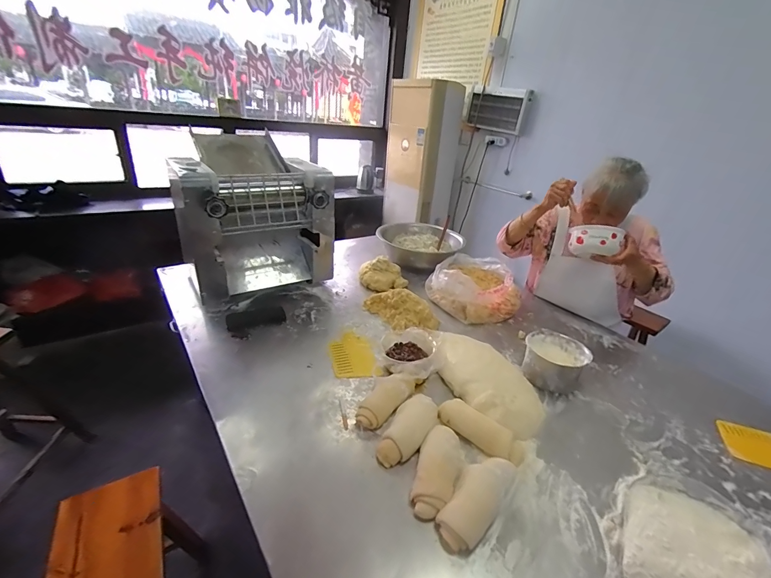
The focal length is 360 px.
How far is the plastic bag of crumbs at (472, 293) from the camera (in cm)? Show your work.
Edge pixels: (424, 287), (518, 287)
Physical size: about 34.4 cm
Size in pixels = 518 - 424 = 94 px
Depth = focal length * physical size / size in pixels = 360 * 34.4 / 94 = 131.7 cm
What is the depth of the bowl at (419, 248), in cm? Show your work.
Edge pixels: (376, 236), (465, 240)
Physical size: about 40.1 cm
Size in pixels = sqrt((465 - 376)^2 + (240 - 236)^2) = 89 px
Depth = focal length * physical size / size in pixels = 360 * 40.1 / 89 = 162.2 cm
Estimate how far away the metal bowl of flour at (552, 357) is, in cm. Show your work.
Edge pixels: (524, 339), (591, 361)
Physical size: about 18.4 cm
Size in pixels = sqrt((591 - 524)^2 + (361 - 339)^2) = 71 px
Depth = focal length * physical size / size in pixels = 360 * 18.4 / 71 = 93.3 cm
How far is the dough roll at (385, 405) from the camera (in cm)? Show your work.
Edge pixels: (406, 375), (358, 426)
Physical size: about 15.7 cm
Size in pixels = sqrt((406 - 358)^2 + (426 - 375)^2) = 70 px
Depth = focal length * physical size / size in pixels = 360 * 15.7 / 70 = 80.7 cm
